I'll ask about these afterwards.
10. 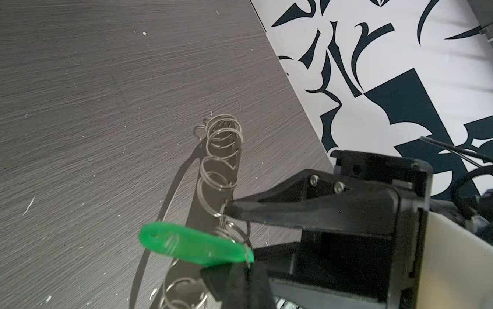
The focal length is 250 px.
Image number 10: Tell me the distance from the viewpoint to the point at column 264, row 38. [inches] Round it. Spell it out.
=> Thirty inches.
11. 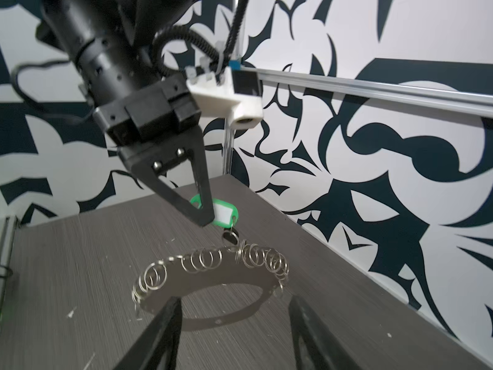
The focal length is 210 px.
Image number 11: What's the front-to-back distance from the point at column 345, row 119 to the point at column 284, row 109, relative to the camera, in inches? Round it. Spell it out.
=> Six inches.
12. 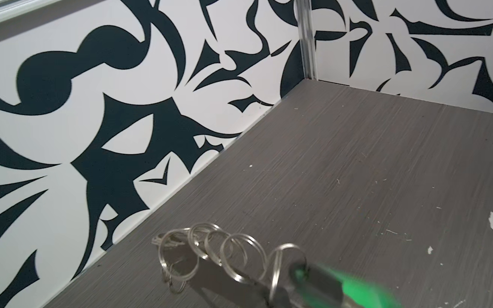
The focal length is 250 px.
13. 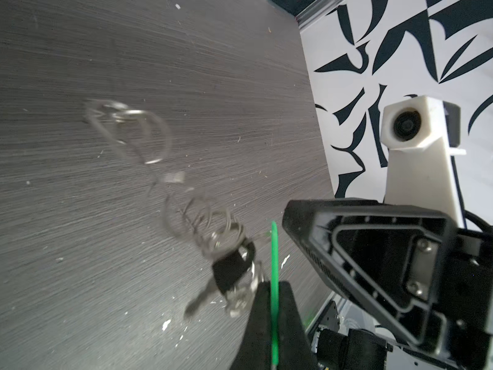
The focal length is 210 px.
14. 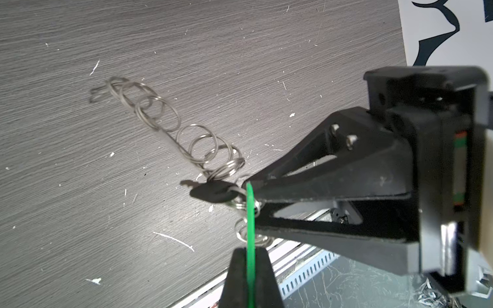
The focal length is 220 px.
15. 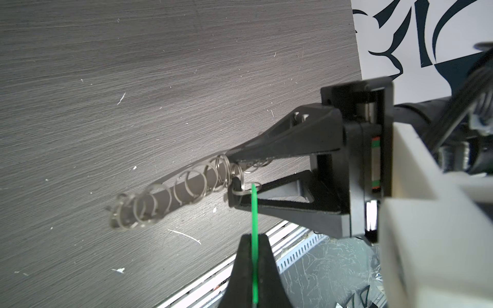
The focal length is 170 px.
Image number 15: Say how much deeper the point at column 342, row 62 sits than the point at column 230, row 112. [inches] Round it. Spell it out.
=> Six inches.
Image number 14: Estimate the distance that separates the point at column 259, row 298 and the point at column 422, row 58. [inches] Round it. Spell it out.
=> Thirty inches.
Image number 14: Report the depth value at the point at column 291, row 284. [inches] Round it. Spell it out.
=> Nineteen inches.
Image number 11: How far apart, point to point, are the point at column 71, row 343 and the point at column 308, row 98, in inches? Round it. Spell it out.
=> Thirty inches.
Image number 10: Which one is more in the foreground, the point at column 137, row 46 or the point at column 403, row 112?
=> The point at column 137, row 46.
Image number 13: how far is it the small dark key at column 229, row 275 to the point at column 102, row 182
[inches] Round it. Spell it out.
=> Eight inches.
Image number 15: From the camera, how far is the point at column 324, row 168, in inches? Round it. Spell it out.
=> Six inches.
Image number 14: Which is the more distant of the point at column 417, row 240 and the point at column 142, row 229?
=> The point at column 142, row 229.
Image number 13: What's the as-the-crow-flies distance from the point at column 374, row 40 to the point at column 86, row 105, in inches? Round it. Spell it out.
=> Twenty-five inches.
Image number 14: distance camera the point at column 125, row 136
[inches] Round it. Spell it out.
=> Thirteen inches.
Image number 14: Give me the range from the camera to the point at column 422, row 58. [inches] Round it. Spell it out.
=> Twenty-three inches.
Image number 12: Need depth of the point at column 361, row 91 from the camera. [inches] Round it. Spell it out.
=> Twenty-eight inches.
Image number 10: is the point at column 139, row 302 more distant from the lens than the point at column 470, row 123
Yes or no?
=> No.
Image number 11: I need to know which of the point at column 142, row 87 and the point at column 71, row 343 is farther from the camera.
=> The point at column 71, row 343.
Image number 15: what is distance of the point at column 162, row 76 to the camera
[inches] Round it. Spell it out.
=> Thirteen inches.
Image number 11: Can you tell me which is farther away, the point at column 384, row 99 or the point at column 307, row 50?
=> The point at column 307, row 50.
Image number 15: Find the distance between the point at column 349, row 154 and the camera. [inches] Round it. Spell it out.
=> Four inches.
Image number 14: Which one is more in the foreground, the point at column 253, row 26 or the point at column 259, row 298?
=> The point at column 259, row 298.
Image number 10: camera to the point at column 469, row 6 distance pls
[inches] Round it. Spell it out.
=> Nineteen inches.
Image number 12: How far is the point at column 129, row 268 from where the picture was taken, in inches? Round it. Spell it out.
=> Twenty inches.
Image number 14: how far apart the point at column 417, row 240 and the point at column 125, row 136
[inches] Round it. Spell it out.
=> Fourteen inches.
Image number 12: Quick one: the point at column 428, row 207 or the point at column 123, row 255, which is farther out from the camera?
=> The point at column 123, row 255.
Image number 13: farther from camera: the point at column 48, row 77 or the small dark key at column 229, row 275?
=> The small dark key at column 229, row 275.
